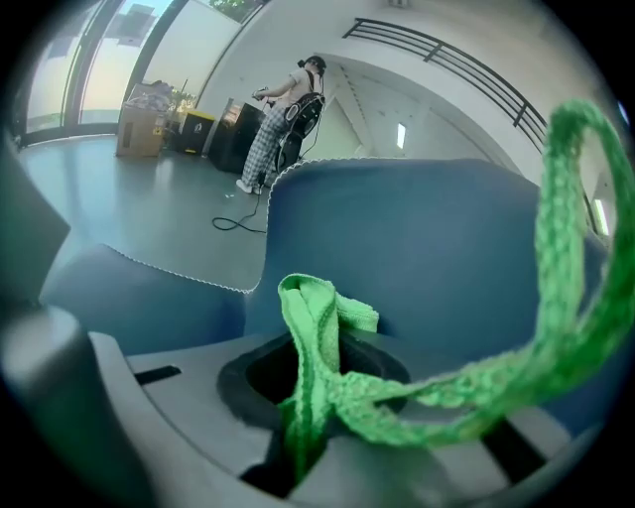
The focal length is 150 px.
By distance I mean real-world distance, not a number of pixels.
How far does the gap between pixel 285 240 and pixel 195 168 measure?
183.4 cm

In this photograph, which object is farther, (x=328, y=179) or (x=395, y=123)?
(x=395, y=123)

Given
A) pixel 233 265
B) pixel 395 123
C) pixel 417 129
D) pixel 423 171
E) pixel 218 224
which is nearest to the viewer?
pixel 423 171

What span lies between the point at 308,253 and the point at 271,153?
4.977ft

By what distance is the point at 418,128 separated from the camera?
2.163 metres

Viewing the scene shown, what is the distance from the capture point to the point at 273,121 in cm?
104.1

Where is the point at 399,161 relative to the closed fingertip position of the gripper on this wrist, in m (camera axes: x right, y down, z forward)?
(0.094, -0.147, 0.022)

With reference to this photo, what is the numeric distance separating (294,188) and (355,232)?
95mm

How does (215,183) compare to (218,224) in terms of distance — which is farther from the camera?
(215,183)

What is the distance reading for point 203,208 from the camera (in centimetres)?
92.9

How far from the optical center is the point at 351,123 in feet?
11.910

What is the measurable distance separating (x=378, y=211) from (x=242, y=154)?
2.048m

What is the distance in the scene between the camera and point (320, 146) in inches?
144.38

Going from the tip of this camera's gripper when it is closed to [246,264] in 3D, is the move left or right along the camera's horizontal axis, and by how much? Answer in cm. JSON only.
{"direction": "left", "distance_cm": 39.5}

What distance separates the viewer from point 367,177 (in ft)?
0.446

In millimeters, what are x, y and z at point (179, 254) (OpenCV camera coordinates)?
(-692, 14, 608)

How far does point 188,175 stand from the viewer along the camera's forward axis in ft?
3.516

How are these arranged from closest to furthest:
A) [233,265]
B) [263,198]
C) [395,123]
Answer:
[233,265] < [263,198] < [395,123]

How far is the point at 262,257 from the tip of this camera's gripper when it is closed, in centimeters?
91.0

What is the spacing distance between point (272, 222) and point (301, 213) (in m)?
0.053

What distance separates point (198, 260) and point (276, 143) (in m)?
1.227

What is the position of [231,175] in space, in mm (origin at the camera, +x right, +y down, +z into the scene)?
(-1011, -935, 1568)

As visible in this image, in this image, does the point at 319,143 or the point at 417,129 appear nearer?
the point at 417,129

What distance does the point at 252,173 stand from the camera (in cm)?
133.1

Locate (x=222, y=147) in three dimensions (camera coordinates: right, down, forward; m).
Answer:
(-1.066, -1.212, 1.362)

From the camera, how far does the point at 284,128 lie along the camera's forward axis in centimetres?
110.1
